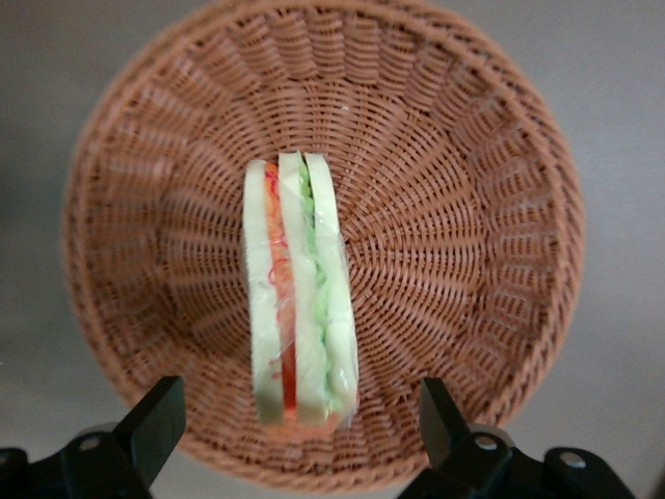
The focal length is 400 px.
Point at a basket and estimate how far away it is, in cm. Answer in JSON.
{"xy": [468, 208], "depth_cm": 25.4}
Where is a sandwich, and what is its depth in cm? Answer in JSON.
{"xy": [299, 292], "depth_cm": 17.5}
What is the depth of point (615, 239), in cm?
27.5
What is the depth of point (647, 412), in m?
0.30
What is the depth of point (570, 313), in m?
0.22
